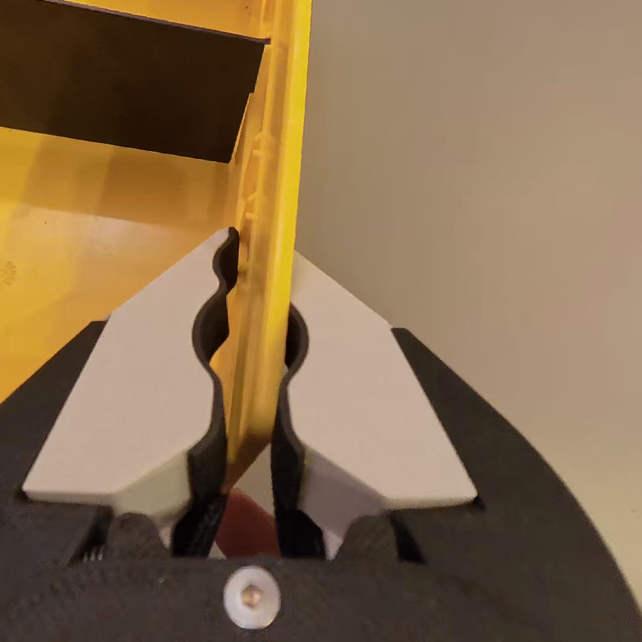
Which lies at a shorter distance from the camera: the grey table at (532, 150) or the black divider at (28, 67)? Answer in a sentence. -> Pretty sure it's the black divider.
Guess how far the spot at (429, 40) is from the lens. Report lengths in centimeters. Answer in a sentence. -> It's about 29.0 cm away.
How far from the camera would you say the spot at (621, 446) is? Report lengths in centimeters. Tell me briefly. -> 23.7 cm, roughly.
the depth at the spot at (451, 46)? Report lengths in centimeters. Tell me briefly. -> Somewhere near 29.2 cm.
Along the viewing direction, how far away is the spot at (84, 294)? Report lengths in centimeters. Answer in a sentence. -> The camera is 17.7 cm from the spot at (84, 294).
